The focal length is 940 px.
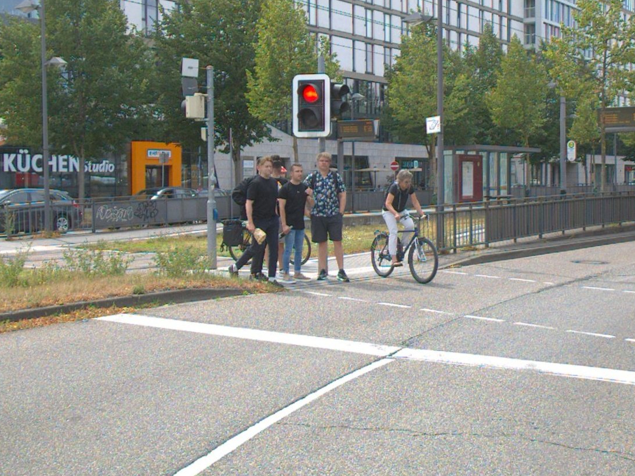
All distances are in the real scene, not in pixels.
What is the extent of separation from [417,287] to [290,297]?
2.34 m

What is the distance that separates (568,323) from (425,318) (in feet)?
5.22

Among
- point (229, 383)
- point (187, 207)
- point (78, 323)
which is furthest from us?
point (187, 207)

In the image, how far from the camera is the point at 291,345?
343 inches

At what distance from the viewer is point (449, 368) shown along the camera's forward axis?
25.2 feet

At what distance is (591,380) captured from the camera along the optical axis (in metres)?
7.34

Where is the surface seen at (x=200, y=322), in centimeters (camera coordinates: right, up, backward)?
(-122, -83, -989)

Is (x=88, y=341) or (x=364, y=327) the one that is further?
(x=364, y=327)

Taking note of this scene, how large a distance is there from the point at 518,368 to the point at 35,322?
4.82 metres

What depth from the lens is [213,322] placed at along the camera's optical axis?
32.5ft

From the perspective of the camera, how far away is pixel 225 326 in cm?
964

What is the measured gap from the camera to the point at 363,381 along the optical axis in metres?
7.21

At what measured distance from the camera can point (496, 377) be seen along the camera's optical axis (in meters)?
7.37

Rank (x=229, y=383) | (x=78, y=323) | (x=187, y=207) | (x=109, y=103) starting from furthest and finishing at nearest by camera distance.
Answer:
(x=109, y=103) > (x=187, y=207) > (x=78, y=323) > (x=229, y=383)

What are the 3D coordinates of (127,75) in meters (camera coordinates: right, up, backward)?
(-7.76, 6.36, -38.48)

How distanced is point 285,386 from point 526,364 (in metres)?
2.19

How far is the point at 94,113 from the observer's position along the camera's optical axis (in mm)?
41627

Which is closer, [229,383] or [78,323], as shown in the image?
[229,383]

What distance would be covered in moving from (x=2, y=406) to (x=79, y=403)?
0.47 meters

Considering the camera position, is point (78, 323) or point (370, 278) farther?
point (370, 278)

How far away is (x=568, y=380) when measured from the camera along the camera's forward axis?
7.34 metres

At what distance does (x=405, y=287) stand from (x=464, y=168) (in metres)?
31.5

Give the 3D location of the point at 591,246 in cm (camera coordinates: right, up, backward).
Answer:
(668, -19, -2260)
